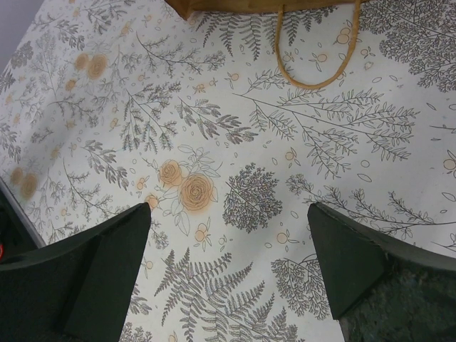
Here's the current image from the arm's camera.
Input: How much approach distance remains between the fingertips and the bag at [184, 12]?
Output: 26.8 centimeters.
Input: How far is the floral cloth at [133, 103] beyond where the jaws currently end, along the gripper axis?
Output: 21.1 centimeters.
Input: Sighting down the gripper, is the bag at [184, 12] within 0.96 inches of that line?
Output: No.
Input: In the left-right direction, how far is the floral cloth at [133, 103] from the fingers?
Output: 12.2 centimeters to the left.
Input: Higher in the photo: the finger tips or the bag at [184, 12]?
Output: The bag at [184, 12].
